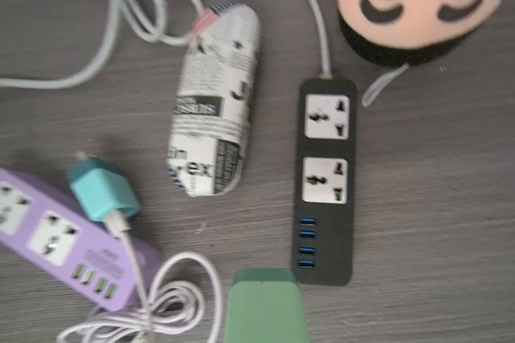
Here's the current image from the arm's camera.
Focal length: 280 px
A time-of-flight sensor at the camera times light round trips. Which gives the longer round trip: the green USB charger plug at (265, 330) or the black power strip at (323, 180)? the black power strip
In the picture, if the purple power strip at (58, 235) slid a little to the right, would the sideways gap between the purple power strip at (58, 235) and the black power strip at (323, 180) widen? no
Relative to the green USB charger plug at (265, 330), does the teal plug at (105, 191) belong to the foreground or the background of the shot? the background
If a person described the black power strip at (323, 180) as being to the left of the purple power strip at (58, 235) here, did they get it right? no
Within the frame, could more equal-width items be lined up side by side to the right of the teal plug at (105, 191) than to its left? yes
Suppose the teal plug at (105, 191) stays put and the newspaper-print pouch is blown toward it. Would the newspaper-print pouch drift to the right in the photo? no
